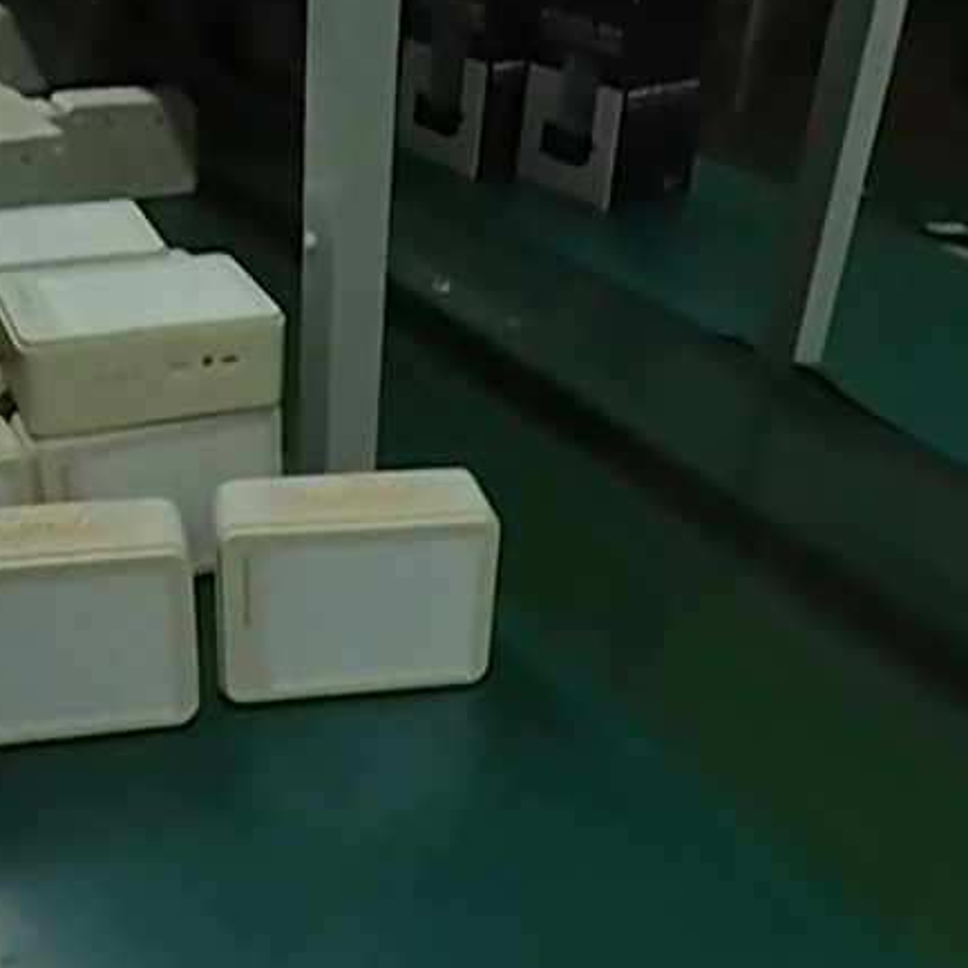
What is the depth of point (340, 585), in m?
0.647
